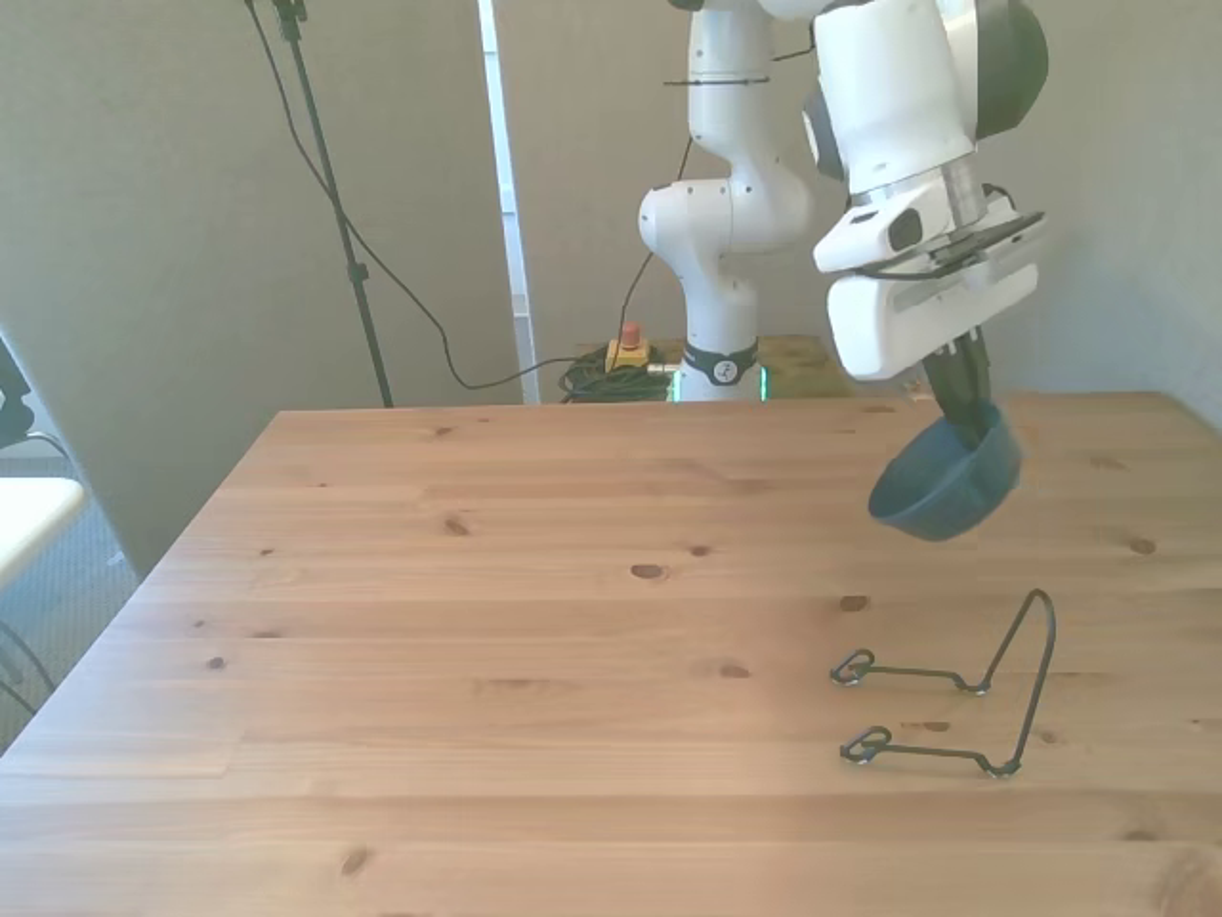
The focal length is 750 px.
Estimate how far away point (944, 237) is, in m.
0.53
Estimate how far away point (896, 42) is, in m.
0.49
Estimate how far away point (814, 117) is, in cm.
57.3
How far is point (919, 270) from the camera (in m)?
0.53
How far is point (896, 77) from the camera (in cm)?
49.1
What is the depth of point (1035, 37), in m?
0.55
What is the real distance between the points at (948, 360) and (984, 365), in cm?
4.3
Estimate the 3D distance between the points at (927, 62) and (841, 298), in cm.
15.7
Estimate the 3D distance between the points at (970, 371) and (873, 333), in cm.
12.1
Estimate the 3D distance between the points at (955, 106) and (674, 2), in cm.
48.6
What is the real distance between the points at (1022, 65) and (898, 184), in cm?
14.5
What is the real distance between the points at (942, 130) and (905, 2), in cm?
8.3
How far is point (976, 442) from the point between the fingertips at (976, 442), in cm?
1.2
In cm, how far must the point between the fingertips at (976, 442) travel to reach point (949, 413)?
3.5
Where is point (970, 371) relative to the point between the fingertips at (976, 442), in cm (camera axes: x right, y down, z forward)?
-1.5, -5.4, -2.2
